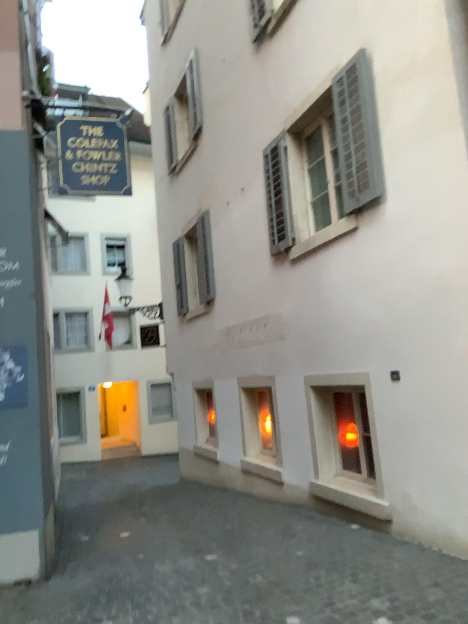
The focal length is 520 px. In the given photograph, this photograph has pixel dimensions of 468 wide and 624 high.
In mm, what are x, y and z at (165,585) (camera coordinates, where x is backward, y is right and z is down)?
(-3881, -506, 2107)

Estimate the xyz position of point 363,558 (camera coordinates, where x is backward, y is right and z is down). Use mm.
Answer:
(-4012, 1014, 1970)

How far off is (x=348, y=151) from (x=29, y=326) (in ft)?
10.8

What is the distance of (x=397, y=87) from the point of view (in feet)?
14.1

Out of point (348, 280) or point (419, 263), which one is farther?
point (348, 280)

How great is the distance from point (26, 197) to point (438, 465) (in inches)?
161

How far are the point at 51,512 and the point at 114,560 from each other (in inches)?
28.0

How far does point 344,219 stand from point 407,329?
51.0 inches

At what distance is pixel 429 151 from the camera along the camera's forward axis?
4.00m

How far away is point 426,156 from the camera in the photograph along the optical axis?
4.03m

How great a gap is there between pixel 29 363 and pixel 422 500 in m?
3.42

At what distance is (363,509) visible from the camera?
193 inches

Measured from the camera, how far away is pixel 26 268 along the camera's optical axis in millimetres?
4430

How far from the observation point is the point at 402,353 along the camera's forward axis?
436 centimetres

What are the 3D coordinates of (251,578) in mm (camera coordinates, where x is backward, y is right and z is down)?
(-3961, 139, 2095)

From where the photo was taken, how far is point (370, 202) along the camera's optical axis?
15.2ft

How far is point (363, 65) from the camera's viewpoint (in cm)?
464

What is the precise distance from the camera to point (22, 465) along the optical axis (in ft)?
13.7

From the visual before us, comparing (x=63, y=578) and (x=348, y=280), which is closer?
(x=63, y=578)

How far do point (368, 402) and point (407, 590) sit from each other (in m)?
1.81
